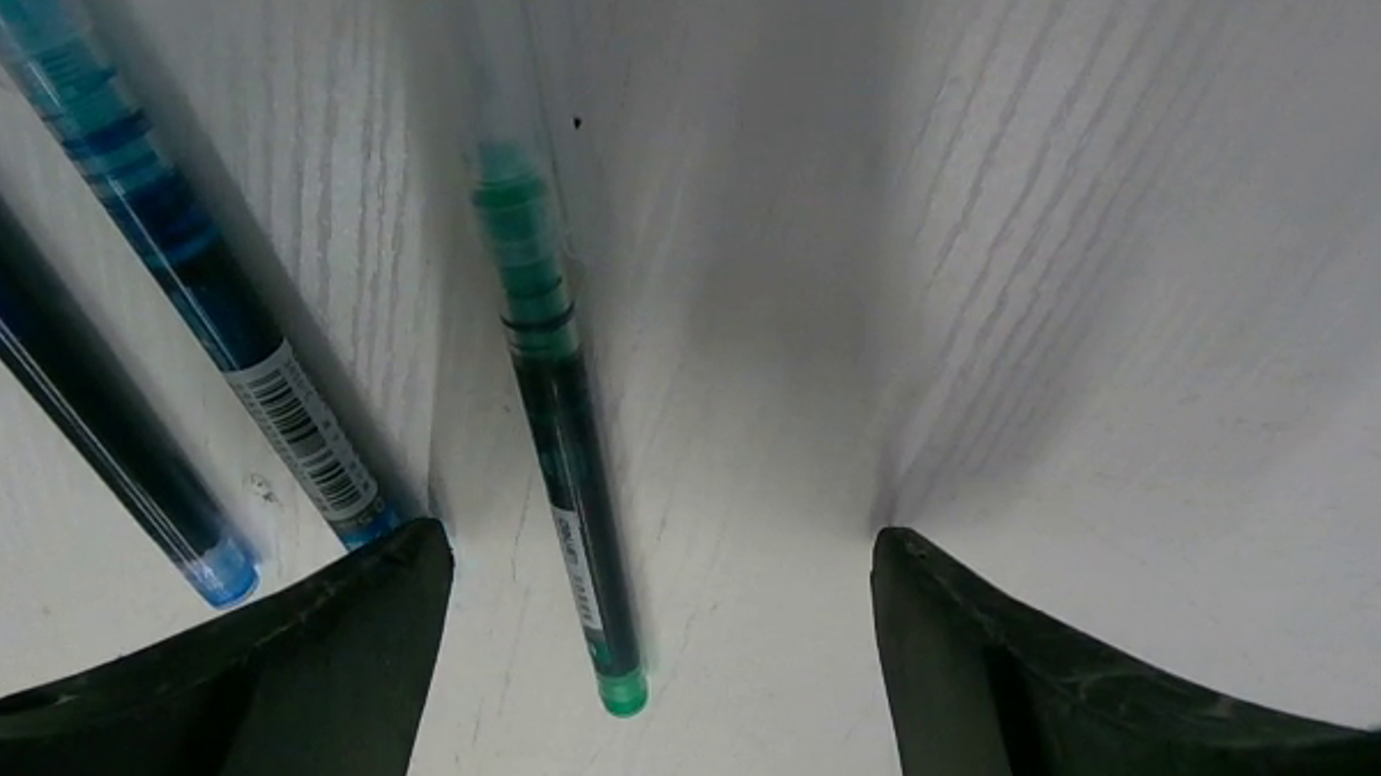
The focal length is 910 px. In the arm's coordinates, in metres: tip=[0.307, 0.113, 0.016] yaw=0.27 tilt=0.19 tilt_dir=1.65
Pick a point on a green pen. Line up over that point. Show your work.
Green pen: pixel (565, 473)
Going straight down, the gripper lands at: (654, 525)
Gap right in the image ≈ -0.012 m
Gap up in the image ≈ 0.019 m
Image right, in the arm's axes = (cos(yaw), sin(yaw)) = (cos(0.27), sin(0.27)) = (0.964, 0.267)
Image up, in the arm's axes = (-sin(yaw), cos(yaw)) = (-0.267, 0.964)
Move = gap right × image right + gap up × image up = -0.012 × (0.964, 0.267) + 0.019 × (-0.267, 0.964) = (-0.017, 0.015) m
New position = tip + move = (0.307, 0.113) + (-0.017, 0.015) = (0.290, 0.128) m
Length of the move = √((-0.017)² + 0.015²) = 0.023 m
Lined up before the move (within 0.02 m)? 0.023 ≥ 0.02, so no
